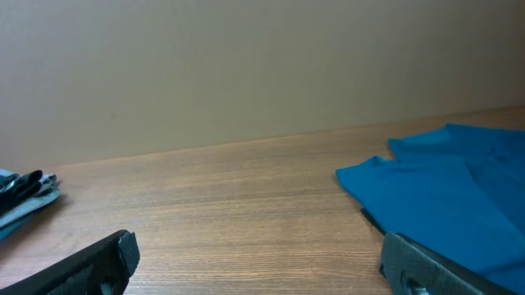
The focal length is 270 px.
How far off is the blue cloth @ (441, 196) from whoever took this picture? Answer in cm. Round it. Around 35 centimetres.
Lateral offset direction of the blue cloth @ (441, 196) relative to the TCP: left or right? Right.
